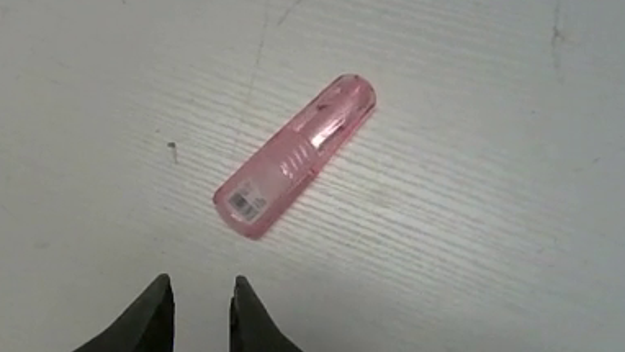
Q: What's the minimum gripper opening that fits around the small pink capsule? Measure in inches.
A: approx. 1.0 inches
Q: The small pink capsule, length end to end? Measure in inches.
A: approx. 3.4 inches
